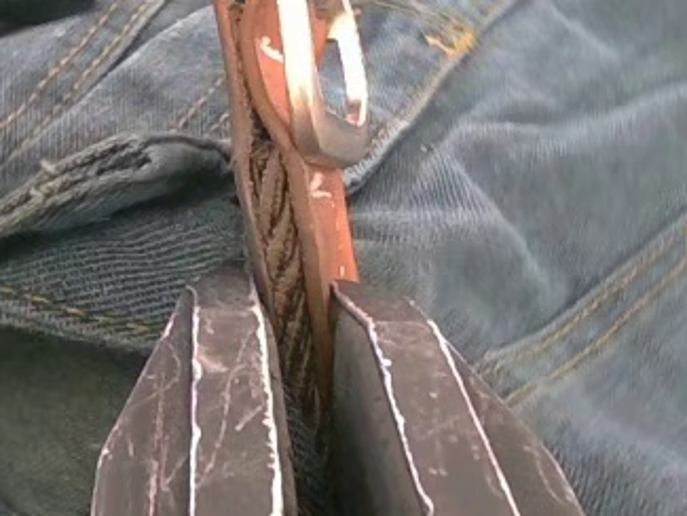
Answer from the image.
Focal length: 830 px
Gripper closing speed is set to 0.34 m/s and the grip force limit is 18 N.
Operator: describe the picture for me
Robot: Two dark, scratched gripper jaws are on either side of a brown braided strap with a metal buckle, with rumpled blue denim behind it.
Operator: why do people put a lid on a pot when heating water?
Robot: The lid traps heat and steam, so the water boils sooner.
Operator: Could you figure out which of the spot at <586, 394> and the buckle at pixel <288, 17> is farther away?
Robot: the spot at <586, 394>
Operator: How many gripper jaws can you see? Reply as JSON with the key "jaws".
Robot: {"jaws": 2}
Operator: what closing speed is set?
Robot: 0.34 m/s
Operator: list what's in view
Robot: A brown braided strap with a shiny metal buckle, some blue denim, and two dark scuffed gripper jaws.
Operator: Tell me how far into the scene the spot at <425, 286> sits, measured from the camera.
Robot: 15.8 centimeters
